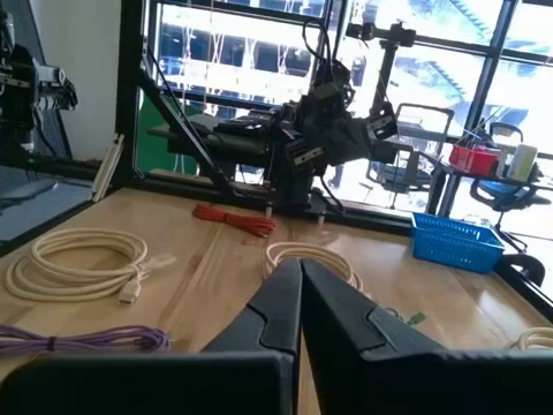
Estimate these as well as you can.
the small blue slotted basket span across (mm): 147
